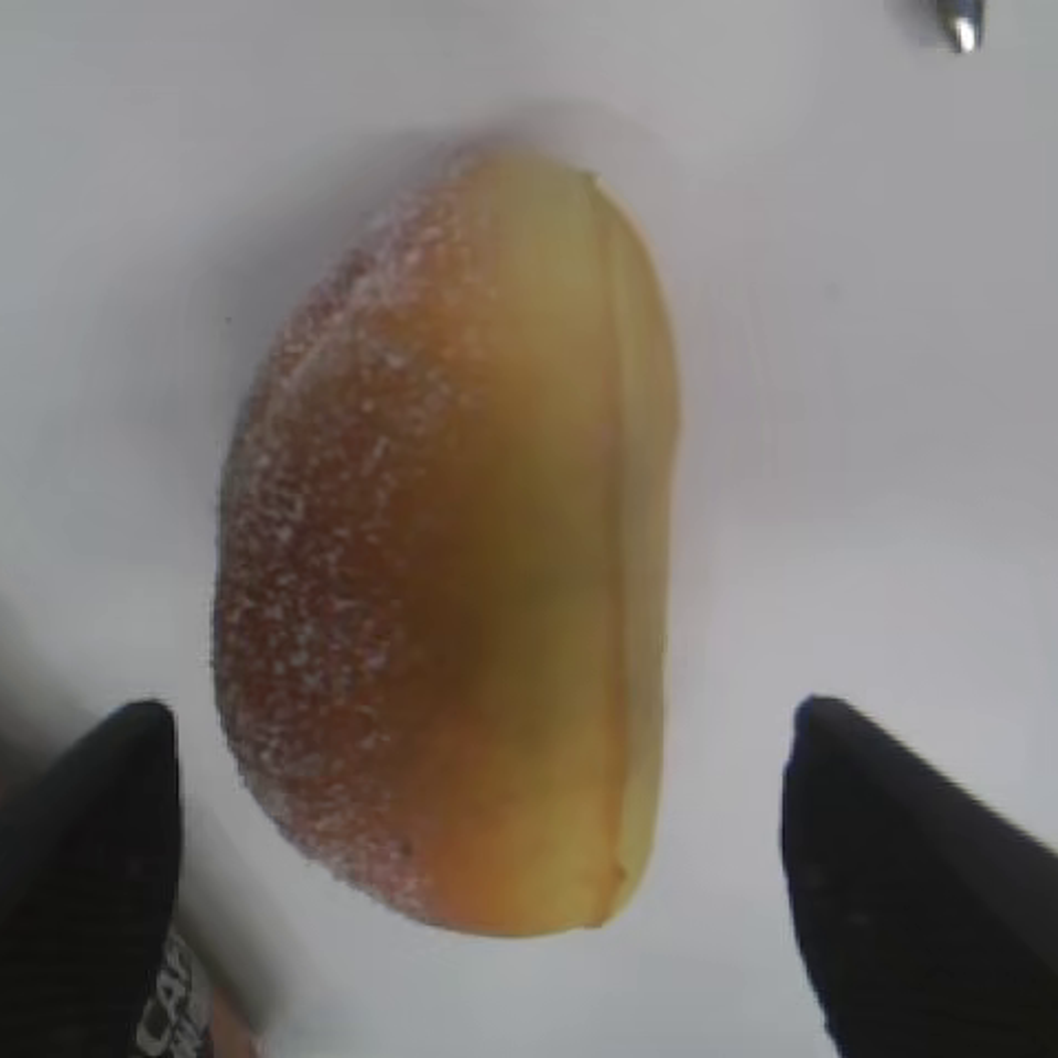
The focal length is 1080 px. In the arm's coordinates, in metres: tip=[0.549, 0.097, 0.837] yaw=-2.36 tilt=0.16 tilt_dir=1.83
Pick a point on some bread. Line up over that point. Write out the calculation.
Bread: pixel (450, 541)
Going straight down, the gripper lands at: (488, 721)
Gap right in the image ≈ -0.004 m
Gap up in the image ≈ 0.023 m
Image right, in the arm's axes = (cos(yaw), sin(yaw)) = (cos(-2.36), sin(-2.36)) = (-0.710, -0.704)
Image up, in the arm's axes = (-sin(yaw), cos(yaw)) = (0.704, -0.710)
Move = gap right × image right + gap up × image up = -0.004 × (-0.710, -0.704) + 0.023 × (0.704, -0.710) = (0.019, -0.014) m
New position = tip + move = (0.549, 0.097) + (0.019, -0.014) = (0.568, 0.083) m
Length of the move = √(0.019² + (-0.014)²) = 0.024 m
Lined up before the move (within 0.02 m)? 0.024 ≥ 0.02, so no
